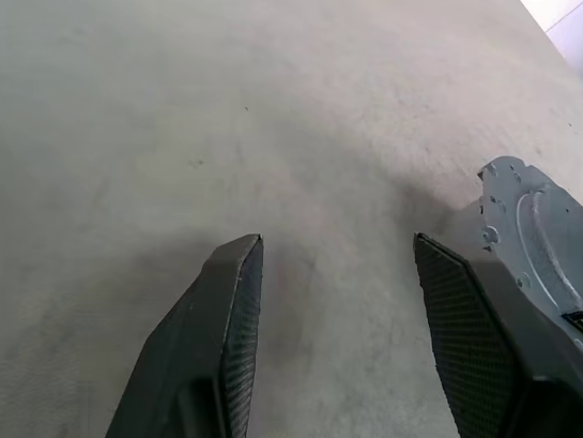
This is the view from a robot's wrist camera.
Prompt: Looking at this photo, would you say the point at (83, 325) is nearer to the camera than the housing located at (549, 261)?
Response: yes

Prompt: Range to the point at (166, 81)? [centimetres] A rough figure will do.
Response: Roughly 14 cm.

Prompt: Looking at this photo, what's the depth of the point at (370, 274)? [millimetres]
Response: Approximately 138 mm.

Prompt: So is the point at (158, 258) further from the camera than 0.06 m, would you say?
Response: yes

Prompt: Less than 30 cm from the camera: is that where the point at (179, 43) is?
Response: yes

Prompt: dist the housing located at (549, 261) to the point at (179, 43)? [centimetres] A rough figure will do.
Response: About 15 cm apart.

